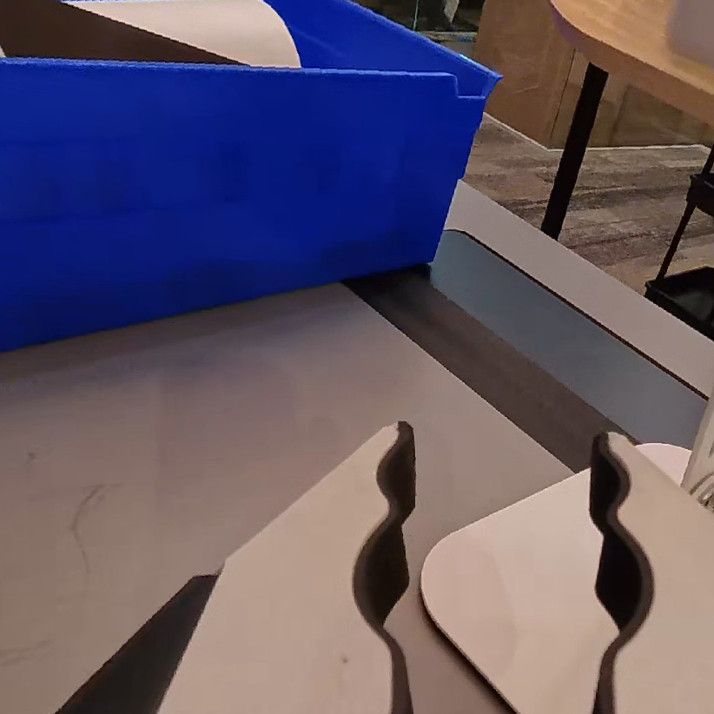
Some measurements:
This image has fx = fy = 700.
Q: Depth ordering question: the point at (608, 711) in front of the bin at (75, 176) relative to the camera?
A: Yes
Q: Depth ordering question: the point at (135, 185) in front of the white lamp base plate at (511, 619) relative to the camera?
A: No
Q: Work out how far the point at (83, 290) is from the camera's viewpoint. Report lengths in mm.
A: 304 millimetres
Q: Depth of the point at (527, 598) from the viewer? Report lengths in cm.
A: 21.5 centimetres
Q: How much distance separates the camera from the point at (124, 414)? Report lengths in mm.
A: 281 millimetres
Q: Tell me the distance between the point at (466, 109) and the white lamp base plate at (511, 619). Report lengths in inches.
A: 10.2 inches
